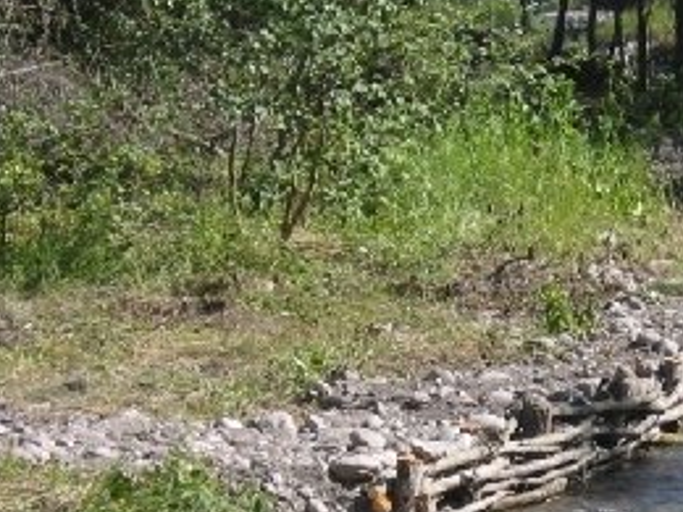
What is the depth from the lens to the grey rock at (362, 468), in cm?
1114.1
